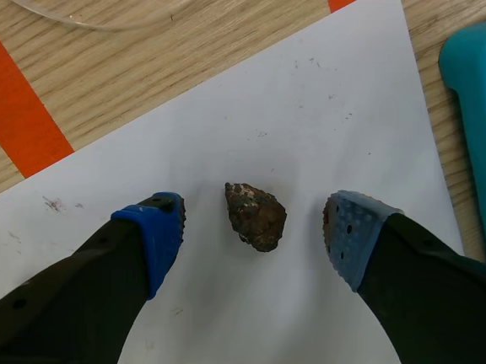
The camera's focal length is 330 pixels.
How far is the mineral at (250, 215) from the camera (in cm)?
11.0
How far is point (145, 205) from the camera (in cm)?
11.3
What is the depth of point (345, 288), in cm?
14.3
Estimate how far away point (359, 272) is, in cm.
11.1
